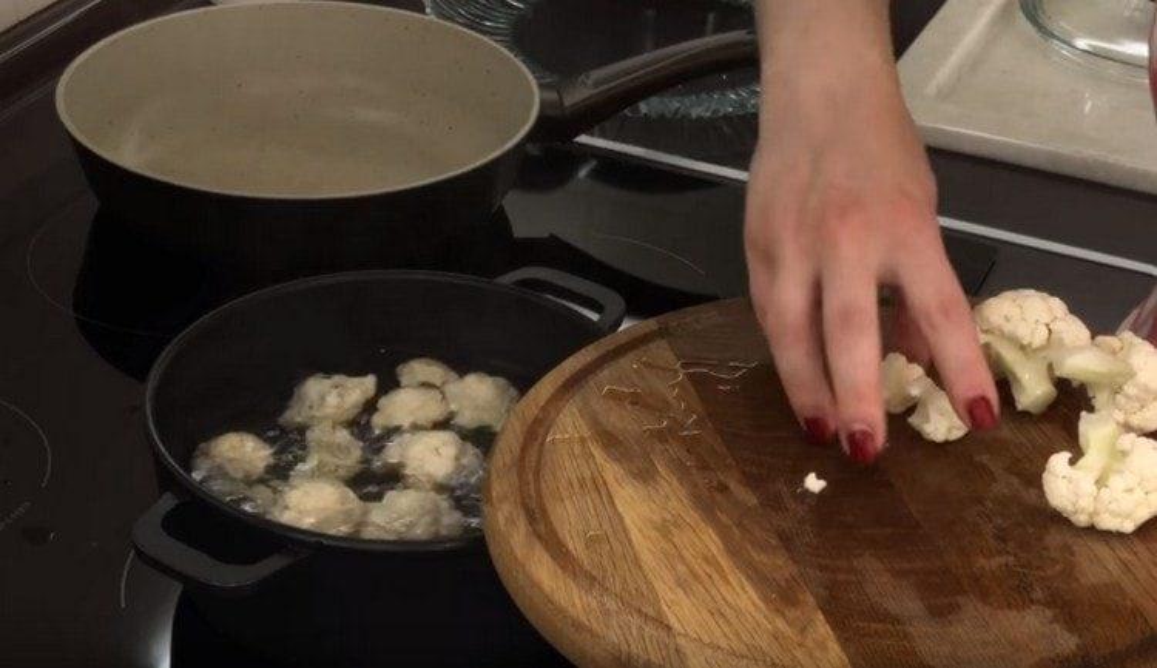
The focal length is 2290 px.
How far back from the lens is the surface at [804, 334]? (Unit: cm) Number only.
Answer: 96.3
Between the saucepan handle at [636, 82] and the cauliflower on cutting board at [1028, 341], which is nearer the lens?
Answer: cauliflower on cutting board
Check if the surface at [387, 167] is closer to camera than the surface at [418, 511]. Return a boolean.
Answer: false
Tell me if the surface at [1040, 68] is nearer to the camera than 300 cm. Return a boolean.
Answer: true
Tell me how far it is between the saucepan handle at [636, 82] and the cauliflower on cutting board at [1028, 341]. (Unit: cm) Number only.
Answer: 34.0
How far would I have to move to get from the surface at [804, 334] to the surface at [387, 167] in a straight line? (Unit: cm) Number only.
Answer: 46.2
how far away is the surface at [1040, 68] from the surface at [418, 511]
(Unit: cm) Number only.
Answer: 66.7
